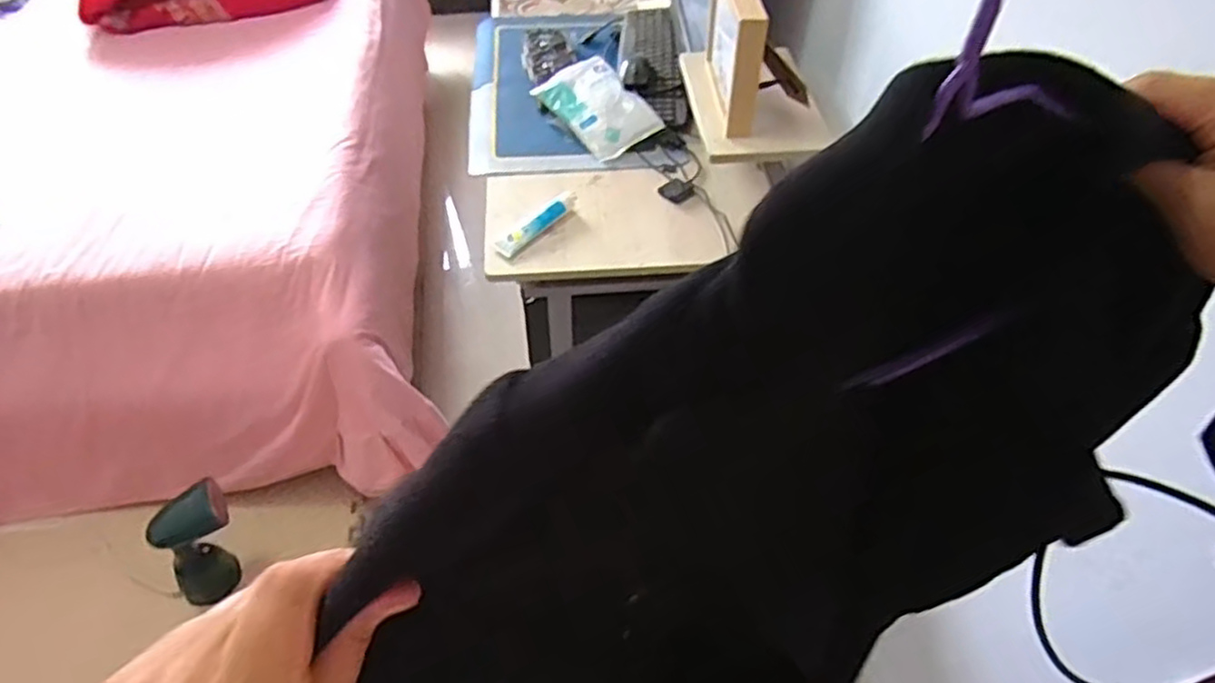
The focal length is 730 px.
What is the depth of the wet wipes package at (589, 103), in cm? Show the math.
Edge pixels: (560, 70), (636, 144)
True span ≈ 20.6 cm
Apparent span = √((636 − 560)² + (144 − 70)²) = 106 px
Depth = focal length × true span / apparent span = 730 × 20.6 / 106 = 141.9 cm
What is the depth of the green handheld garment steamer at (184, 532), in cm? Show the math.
Edge pixels: (172, 498), (233, 591)
True span ≈ 21.2 cm
Apparent span = √((233 − 172)² + (591 − 498)²) = 111 px
Depth = focal length × true span / apparent span = 730 × 21.2 / 111 = 139.4 cm
